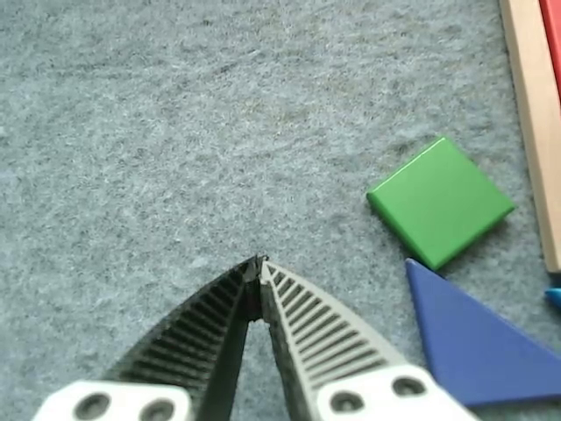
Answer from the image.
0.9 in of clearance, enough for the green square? no
